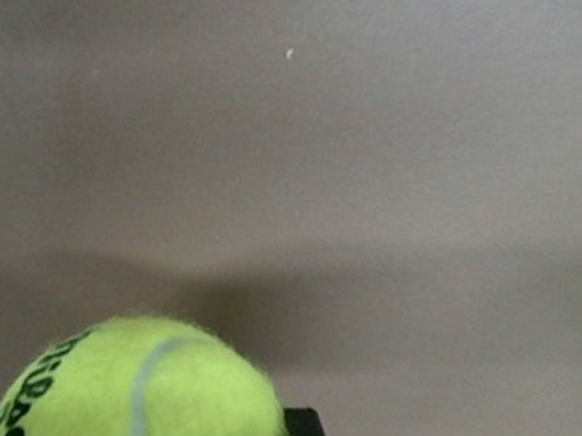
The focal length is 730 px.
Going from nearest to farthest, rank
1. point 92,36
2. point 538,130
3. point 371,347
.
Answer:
point 92,36 → point 538,130 → point 371,347

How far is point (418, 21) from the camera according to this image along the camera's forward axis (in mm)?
170

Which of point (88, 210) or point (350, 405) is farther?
point (350, 405)

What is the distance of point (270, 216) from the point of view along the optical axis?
18.6 cm

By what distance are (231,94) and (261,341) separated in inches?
2.74

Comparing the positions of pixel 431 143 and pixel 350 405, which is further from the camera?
pixel 350 405

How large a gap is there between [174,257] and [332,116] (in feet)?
0.177

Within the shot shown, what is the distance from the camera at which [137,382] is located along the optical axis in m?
0.132

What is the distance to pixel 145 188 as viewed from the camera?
179mm

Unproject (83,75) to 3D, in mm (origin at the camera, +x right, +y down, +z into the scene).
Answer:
(-49, -34, 166)

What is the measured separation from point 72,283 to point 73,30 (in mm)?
67

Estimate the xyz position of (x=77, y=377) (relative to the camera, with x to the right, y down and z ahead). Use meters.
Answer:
(-0.039, 0.030, 0.132)

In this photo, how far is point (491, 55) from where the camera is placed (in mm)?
176

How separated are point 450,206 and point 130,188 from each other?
0.265ft

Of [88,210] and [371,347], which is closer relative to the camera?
[88,210]

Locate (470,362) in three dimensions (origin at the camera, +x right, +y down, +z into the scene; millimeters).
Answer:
(48, 39, 210)

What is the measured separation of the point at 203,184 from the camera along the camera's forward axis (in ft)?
0.593

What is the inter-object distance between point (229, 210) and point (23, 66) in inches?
2.44

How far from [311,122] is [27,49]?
0.230ft

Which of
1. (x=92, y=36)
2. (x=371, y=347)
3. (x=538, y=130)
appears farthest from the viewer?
(x=371, y=347)

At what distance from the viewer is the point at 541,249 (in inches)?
7.80

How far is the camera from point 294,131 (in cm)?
17.8

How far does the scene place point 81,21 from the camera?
161mm
